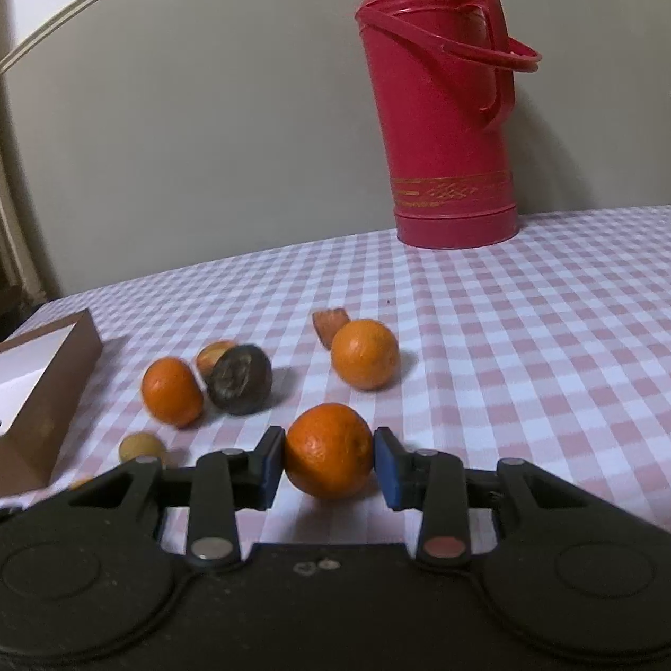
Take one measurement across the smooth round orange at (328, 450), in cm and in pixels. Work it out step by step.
Real size ≈ 3.3 cm
Endpoints: (328, 403), (328, 499)
Apparent size = 499 - 403 = 96 px
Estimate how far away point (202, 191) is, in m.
0.539
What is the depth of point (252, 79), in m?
0.451
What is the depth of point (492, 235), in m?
0.379
